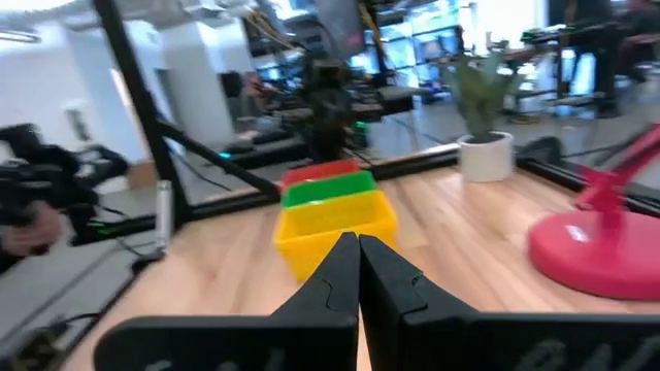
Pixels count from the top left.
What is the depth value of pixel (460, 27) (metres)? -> about 4.07m
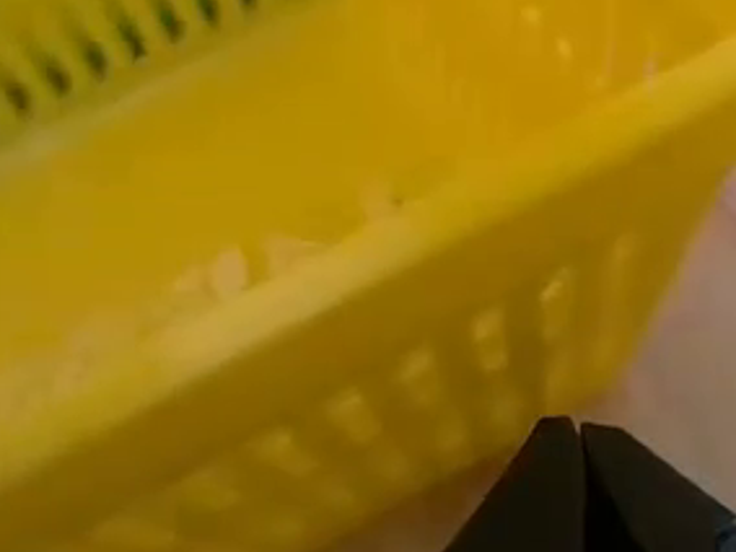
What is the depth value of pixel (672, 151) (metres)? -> about 0.08m
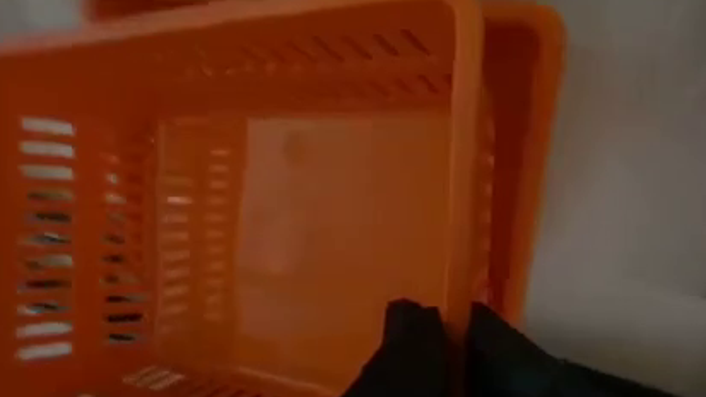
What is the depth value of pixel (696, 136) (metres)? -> about 0.17m
